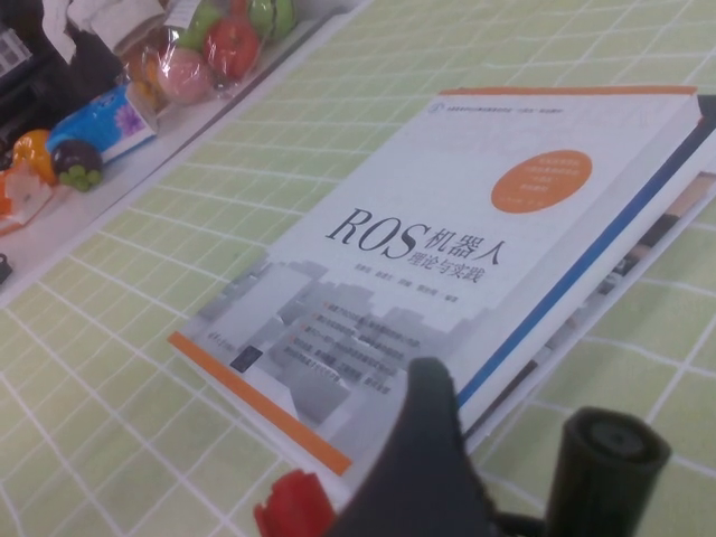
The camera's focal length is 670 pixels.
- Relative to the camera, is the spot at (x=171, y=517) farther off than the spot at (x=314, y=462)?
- Yes
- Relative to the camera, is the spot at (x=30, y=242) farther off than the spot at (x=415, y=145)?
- Yes
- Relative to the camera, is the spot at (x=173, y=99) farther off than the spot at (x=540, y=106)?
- Yes
